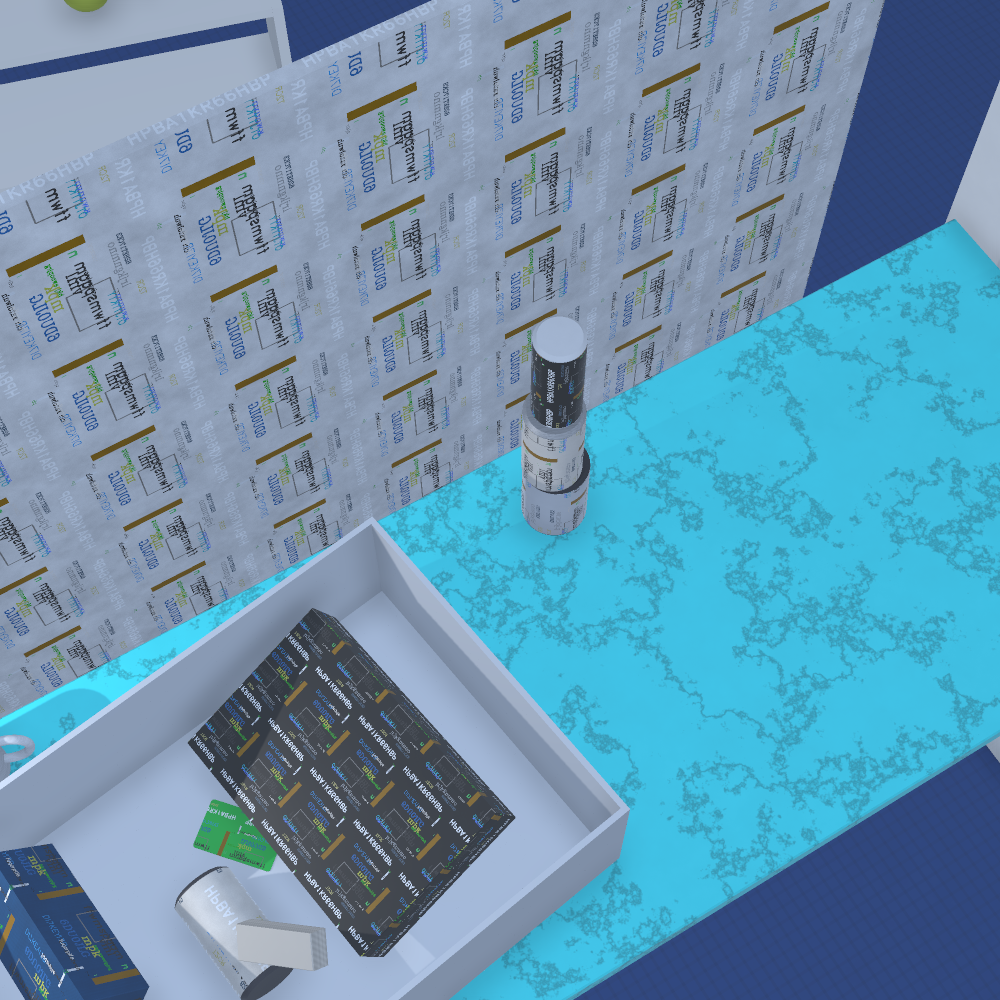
the can located at (216, 929) depth from viewpoint ... 165 cm.
camera range to the box located at (349, 783) ... 167 cm.
farther object (the spot at pixel (215, 589) | the spot at pixel (472, 242)) ... The spot at pixel (215, 589).
camera distance difference the spot at pixel (50, 732) vs the spot at pixel (137, 988) ... 26 cm.
the card located at (233, 837) distance from lens ... 175 cm.
3D distance between the card located at (233, 837) and the can located at (216, 929) ... 13 cm.
estimated depth of the block located at (282, 944) ... 158 cm.
